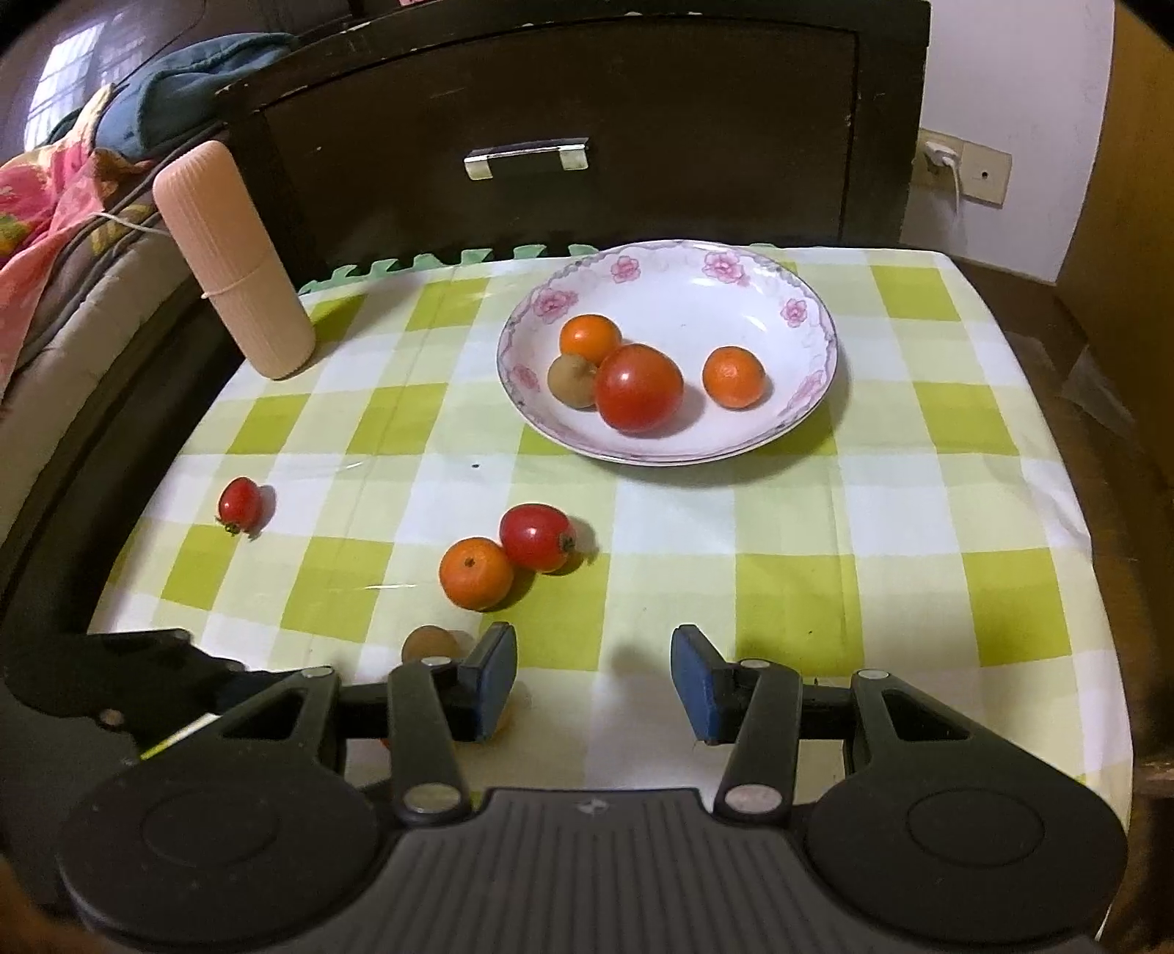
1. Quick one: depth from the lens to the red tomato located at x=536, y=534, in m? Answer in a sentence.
The depth of the red tomato located at x=536, y=534 is 0.233 metres.
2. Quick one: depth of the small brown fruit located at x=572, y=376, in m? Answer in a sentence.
The depth of the small brown fruit located at x=572, y=376 is 0.272 metres.
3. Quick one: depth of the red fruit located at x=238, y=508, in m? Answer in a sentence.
The depth of the red fruit located at x=238, y=508 is 0.270 metres.
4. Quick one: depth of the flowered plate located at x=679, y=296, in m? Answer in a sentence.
The depth of the flowered plate located at x=679, y=296 is 0.324 metres.
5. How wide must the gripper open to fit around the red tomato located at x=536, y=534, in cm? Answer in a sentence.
The red tomato located at x=536, y=534 is roughly 3.5 centimetres across.
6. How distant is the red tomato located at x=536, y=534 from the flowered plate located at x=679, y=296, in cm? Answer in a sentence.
The flowered plate located at x=679, y=296 and the red tomato located at x=536, y=534 are 18.9 centimetres apart.
